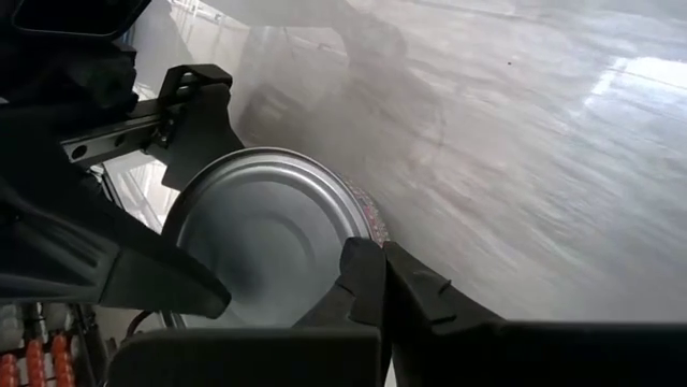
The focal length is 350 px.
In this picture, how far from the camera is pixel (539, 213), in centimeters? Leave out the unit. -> 11.0
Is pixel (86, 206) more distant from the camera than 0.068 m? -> Yes.
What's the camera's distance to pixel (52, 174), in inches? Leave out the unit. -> 3.9
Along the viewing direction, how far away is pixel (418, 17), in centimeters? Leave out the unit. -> 13.9
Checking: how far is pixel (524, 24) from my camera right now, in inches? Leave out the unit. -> 4.5
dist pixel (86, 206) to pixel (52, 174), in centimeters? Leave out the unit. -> 1.2
